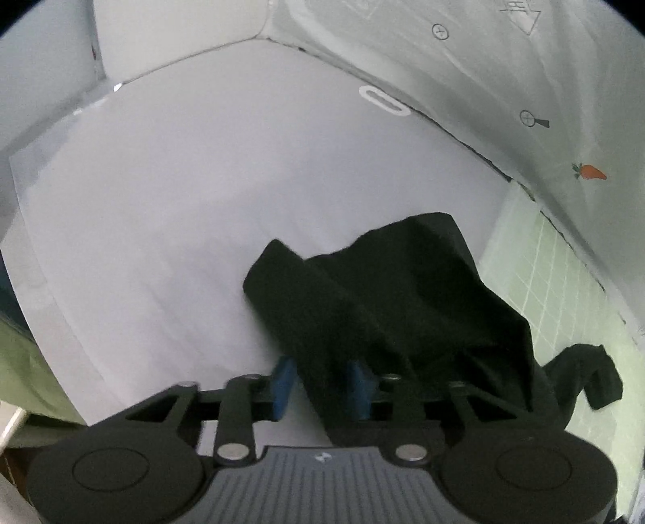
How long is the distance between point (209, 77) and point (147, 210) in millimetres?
272

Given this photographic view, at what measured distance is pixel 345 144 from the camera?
0.377 metres

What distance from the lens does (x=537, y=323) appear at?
1.112 feet

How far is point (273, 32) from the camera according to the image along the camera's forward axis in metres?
0.487

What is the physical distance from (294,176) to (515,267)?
0.315 meters

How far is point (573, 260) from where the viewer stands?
0.441 metres

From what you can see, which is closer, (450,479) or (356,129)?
(450,479)

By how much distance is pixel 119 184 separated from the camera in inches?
10.34

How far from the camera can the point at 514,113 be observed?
1.214 ft

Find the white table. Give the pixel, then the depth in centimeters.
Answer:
(202, 201), 28.5 centimeters

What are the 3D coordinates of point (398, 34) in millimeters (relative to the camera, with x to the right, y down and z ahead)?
(118, -419, 380)

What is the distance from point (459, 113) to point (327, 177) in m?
0.302

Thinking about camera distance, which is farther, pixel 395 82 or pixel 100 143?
pixel 395 82

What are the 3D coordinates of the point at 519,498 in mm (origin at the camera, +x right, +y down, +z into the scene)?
(36, 40, 38)

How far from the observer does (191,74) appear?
36.8 centimetres

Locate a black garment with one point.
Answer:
[387,298]

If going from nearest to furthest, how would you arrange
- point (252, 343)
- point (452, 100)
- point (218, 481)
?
point (218, 481)
point (252, 343)
point (452, 100)

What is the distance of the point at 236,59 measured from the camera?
0.412 metres

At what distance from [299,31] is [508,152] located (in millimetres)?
471
